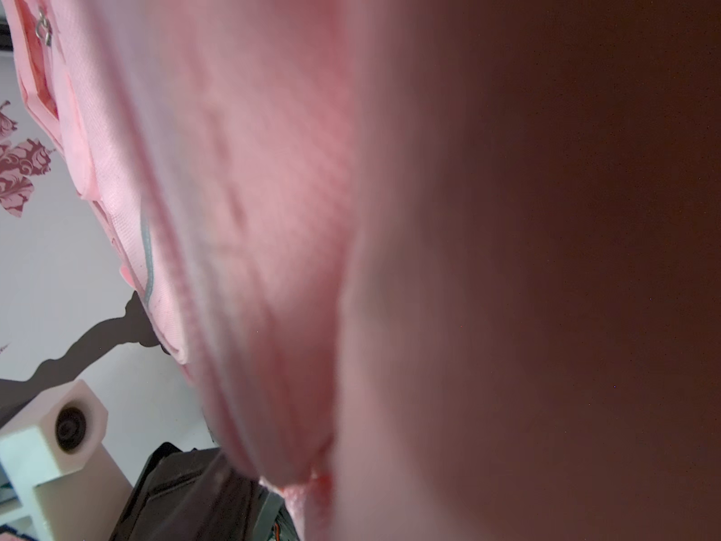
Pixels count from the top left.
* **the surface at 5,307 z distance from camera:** 45.1 centimetres.
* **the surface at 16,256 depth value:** 46.3 centimetres.
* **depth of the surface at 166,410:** 58.8 centimetres.
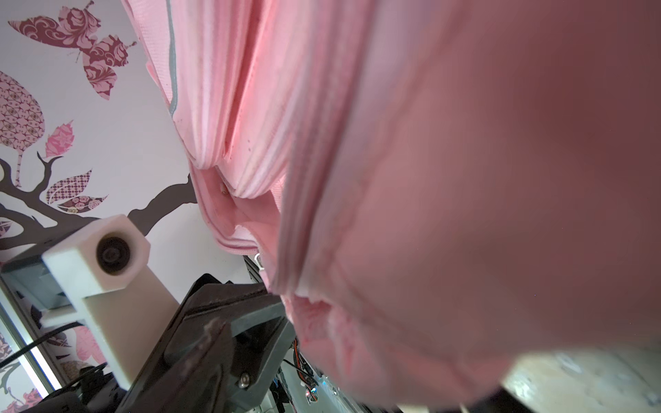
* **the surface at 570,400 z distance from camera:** 9.1 centimetres.
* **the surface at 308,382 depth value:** 40.0 centimetres.
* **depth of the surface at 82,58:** 48.9 centimetres.
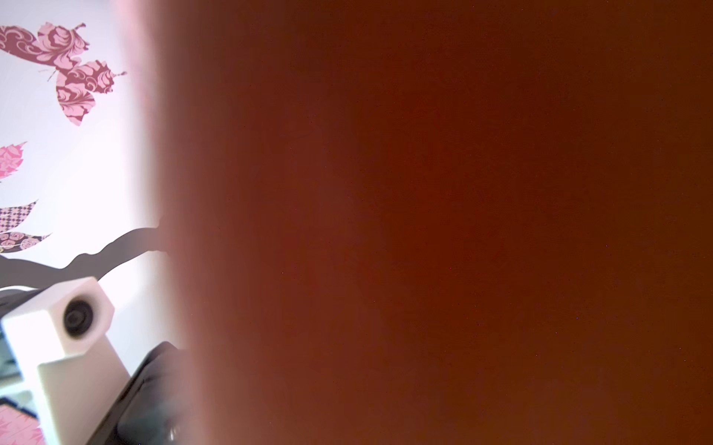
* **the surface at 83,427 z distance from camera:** 13.8 centimetres.
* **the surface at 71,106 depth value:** 48.1 centimetres.
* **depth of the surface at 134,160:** 54.0 centimetres.
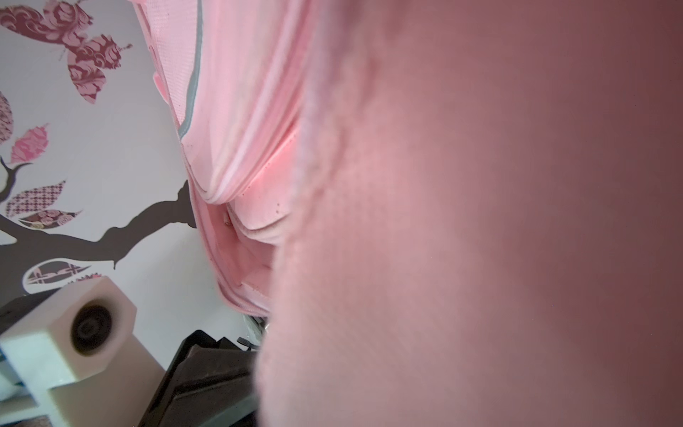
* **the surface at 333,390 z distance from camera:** 6.7 centimetres.
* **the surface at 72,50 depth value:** 44.9 centimetres.
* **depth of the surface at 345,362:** 7.1 centimetres.
